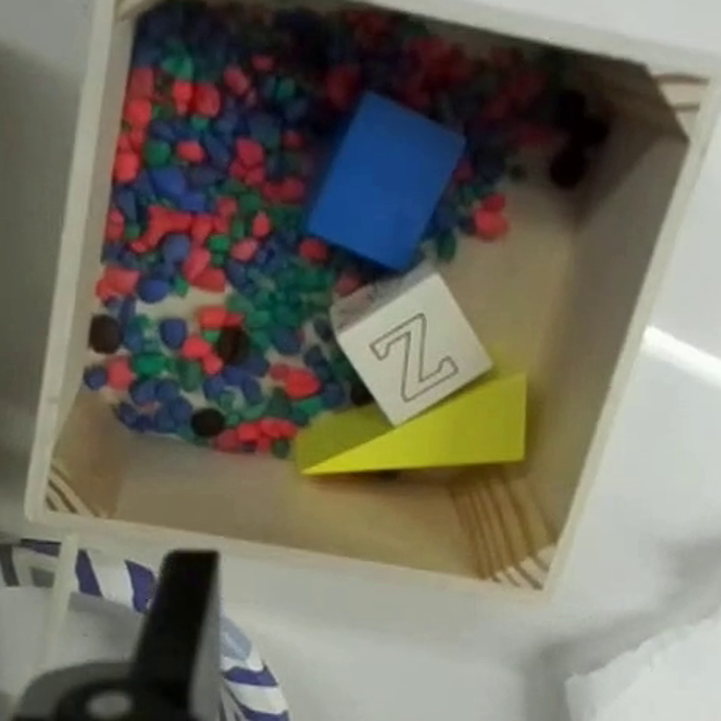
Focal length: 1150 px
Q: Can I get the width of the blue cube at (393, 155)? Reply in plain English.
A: The breadth of the blue cube at (393, 155) is about 3.1 cm.
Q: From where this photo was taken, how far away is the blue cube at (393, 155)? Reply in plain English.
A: The camera sees the blue cube at (393, 155) at a depth of 27.8 cm.
